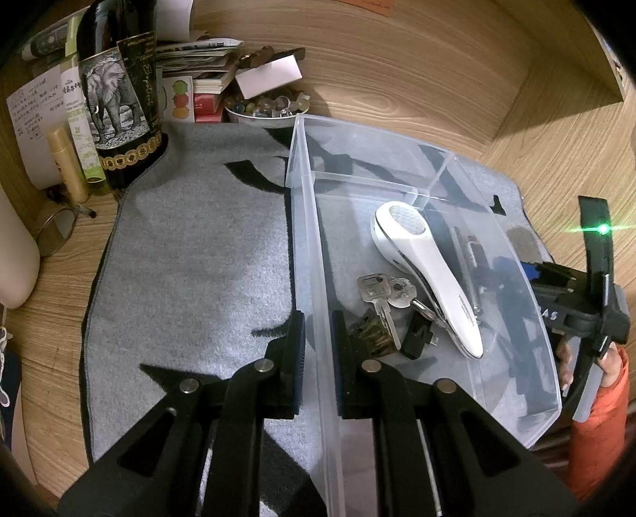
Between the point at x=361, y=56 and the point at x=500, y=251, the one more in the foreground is the point at x=500, y=251.
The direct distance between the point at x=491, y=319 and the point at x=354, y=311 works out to 11.8 cm.
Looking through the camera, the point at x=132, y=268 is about 14.9 cm away.
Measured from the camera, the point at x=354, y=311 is 17.2 cm away.
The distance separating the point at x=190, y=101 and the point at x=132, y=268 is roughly 17.8 cm.
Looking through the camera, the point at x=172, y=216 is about 18.1 cm away.
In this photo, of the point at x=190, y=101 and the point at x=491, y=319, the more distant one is the point at x=190, y=101.
